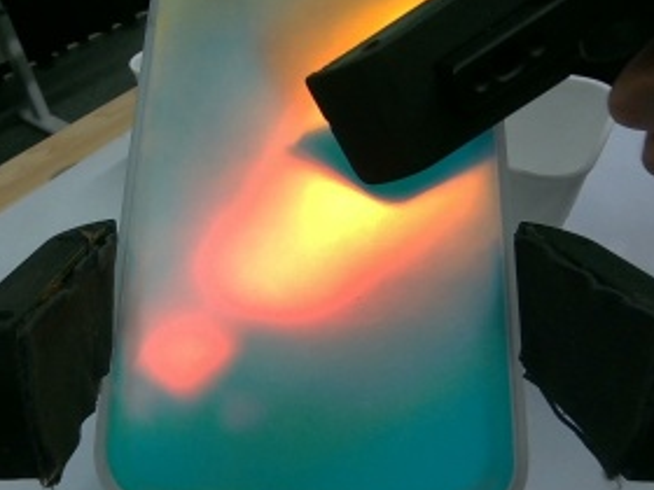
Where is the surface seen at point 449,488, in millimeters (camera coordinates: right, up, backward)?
(20, -40, -86)

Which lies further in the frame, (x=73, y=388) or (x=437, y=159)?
(x=437, y=159)

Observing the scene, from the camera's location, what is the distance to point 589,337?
7.2 centimetres

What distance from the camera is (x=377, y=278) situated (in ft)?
0.29

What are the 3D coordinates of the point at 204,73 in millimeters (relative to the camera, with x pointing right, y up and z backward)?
(-23, 32, -93)

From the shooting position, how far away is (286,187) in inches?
3.54

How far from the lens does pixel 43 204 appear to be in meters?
0.37

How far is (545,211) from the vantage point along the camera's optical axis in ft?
0.78

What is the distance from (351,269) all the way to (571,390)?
3.7 cm

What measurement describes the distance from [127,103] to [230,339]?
50.5 centimetres

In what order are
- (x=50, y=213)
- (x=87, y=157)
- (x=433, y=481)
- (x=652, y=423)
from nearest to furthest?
(x=652, y=423)
(x=433, y=481)
(x=50, y=213)
(x=87, y=157)

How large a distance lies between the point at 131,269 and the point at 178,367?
0.061ft

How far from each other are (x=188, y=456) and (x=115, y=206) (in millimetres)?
318

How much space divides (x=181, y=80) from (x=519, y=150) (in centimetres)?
25.5

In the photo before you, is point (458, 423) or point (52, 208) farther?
point (52, 208)

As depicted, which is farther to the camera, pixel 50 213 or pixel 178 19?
pixel 50 213

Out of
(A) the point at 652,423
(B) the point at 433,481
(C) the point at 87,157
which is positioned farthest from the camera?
(C) the point at 87,157

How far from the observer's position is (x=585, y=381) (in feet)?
0.24

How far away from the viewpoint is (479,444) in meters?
0.09

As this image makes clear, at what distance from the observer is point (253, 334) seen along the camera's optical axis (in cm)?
8.5

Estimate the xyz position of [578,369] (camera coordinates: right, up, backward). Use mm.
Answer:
(35, -17, -75)

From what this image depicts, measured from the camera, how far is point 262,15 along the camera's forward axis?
9.8 cm

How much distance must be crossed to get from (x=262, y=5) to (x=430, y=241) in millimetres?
56
